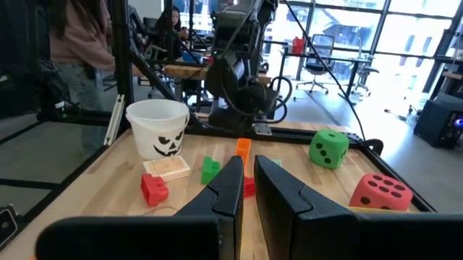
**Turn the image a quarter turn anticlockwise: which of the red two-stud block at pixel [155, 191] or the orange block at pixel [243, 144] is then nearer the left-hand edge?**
the orange block

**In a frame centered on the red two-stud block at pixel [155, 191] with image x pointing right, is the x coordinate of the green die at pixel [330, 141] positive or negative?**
positive

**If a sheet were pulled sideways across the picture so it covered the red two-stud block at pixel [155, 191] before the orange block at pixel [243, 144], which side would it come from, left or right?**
left

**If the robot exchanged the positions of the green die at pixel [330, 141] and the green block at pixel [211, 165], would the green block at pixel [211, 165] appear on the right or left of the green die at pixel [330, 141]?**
right

